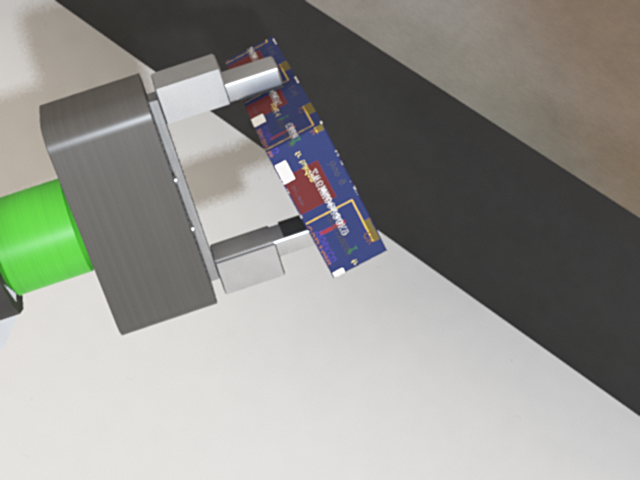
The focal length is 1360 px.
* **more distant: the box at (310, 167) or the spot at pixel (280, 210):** spot at pixel (280, 210)
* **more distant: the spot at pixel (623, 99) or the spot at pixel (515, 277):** spot at pixel (623, 99)
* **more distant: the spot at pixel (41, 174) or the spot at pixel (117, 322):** spot at pixel (41, 174)
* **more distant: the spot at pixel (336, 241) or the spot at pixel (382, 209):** spot at pixel (382, 209)
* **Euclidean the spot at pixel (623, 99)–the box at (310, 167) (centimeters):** 148
